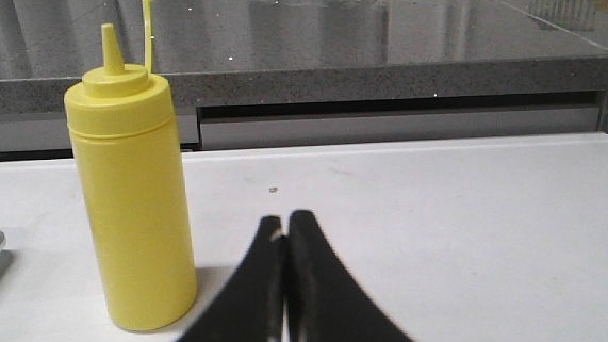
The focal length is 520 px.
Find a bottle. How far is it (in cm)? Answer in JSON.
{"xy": [120, 111], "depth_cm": 29.8}
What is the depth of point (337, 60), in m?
0.593
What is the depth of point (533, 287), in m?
0.381
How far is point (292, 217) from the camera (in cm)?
10.7
